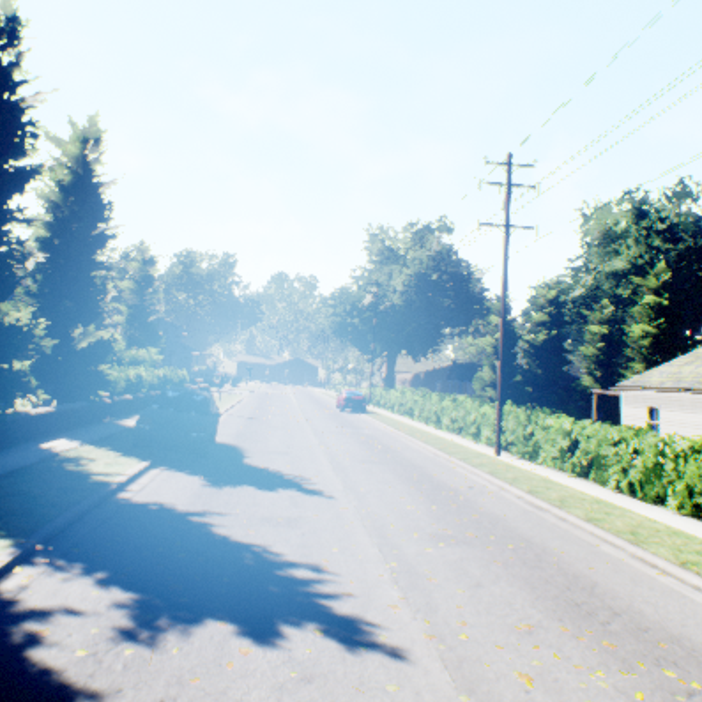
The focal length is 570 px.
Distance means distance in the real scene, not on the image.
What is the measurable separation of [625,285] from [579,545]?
60198mm

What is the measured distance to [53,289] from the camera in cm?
1769

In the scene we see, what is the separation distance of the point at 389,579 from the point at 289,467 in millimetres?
7700

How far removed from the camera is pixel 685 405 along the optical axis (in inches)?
1137

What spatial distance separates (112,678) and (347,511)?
6689 millimetres

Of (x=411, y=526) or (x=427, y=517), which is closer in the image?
(x=411, y=526)

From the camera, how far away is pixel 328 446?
66.9ft

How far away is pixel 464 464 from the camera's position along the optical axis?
1905 centimetres

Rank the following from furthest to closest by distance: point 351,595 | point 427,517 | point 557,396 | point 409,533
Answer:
1. point 557,396
2. point 427,517
3. point 409,533
4. point 351,595

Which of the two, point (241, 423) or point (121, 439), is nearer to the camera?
point (121, 439)

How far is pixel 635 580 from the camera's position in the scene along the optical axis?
8988 millimetres

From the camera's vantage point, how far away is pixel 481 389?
5853cm

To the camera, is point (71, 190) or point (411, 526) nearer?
point (411, 526)

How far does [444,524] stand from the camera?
1082cm

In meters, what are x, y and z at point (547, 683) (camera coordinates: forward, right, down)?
(5.41, 1.59, 2.78)

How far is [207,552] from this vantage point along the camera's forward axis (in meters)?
7.42

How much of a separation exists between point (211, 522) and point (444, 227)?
69100 mm

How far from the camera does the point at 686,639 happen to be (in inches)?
276

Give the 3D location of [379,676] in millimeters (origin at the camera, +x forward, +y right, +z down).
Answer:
(5019, 176, 2641)

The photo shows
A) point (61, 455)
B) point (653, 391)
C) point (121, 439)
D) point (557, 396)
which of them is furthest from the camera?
point (557, 396)

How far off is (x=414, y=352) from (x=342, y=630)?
71.0 metres

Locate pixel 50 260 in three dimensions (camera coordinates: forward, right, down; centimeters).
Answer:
(1767, -1022, -305)

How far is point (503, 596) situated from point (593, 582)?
6.06ft
